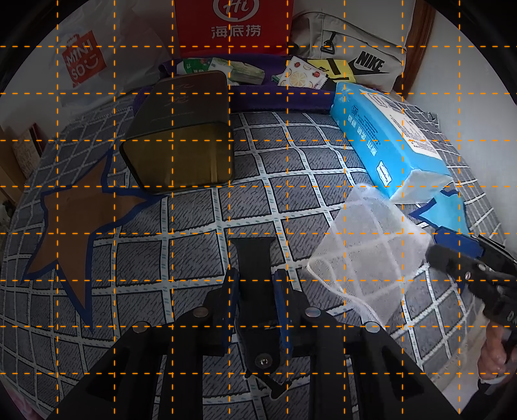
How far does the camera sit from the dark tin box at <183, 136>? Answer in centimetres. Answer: ~11.1 centimeters
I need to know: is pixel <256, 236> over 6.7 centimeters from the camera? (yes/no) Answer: Yes
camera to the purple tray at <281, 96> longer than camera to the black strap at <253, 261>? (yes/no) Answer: Yes
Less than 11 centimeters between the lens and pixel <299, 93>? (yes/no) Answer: No
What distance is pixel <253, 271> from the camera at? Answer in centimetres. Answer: ~12.5 centimeters
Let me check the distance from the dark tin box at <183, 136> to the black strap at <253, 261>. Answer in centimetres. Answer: ~9.3 centimeters
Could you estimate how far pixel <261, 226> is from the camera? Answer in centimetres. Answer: ~14.3 centimeters
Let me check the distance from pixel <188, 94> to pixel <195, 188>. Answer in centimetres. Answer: ~7.8 centimeters
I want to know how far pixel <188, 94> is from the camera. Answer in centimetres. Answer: ~12.6 centimeters
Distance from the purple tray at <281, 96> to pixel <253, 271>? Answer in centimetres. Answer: ~20.5 centimeters
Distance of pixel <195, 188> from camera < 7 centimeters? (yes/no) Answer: No
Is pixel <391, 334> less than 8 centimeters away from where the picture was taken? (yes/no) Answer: No
